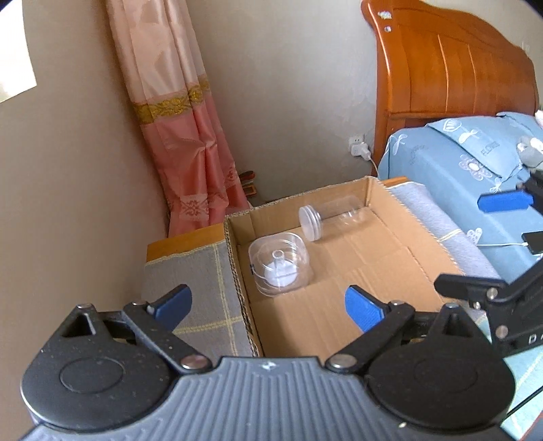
the orange wooden headboard at (451, 68) distance to camera ... 0.765 m
range to the wooden tabletop at (176, 243) ... 0.436 m
which farther the bed at (458, 163) vs the grey checked cloth at (200, 288) ... the bed
d_depth(the white plug at (360, 149), the pink curtain at (183, 136)) ... 0.497 m
deeper object, the surface at (117, 386) vs the surface at (304, 33) ... the surface at (304, 33)
distance the surface at (304, 33) to the grey checked cloth at (200, 288) ... 0.970 m
the surface at (357, 169) depth (from camera) ... 1.253 m
